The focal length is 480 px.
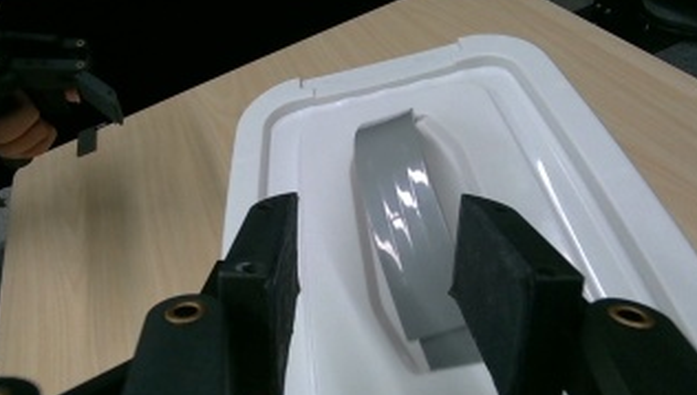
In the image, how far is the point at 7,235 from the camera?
44.2 cm

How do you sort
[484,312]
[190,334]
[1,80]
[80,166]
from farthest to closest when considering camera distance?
[80,166] > [1,80] > [484,312] > [190,334]

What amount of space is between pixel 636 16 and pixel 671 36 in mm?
121

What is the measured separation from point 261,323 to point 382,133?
0.464 feet

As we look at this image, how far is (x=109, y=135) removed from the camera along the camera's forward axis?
0.519 metres

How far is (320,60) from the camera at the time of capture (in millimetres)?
529

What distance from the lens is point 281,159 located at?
0.251m

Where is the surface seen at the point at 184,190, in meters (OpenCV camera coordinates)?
(-0.152, -0.006, 0.436)

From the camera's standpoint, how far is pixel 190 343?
0.060 metres

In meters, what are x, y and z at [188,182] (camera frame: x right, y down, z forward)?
(-0.150, -0.014, 0.442)

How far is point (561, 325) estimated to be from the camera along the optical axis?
0.073m

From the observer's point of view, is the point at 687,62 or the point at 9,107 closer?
the point at 9,107

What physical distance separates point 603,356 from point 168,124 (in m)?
0.510

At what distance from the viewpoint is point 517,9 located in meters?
0.522

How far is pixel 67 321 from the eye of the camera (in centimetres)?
36.3

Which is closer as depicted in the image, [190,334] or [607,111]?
[190,334]

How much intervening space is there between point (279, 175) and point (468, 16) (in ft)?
1.252

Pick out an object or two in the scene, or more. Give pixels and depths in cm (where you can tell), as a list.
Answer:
- white lid (567,140)
- grey arched handle (402,230): 17.2 cm
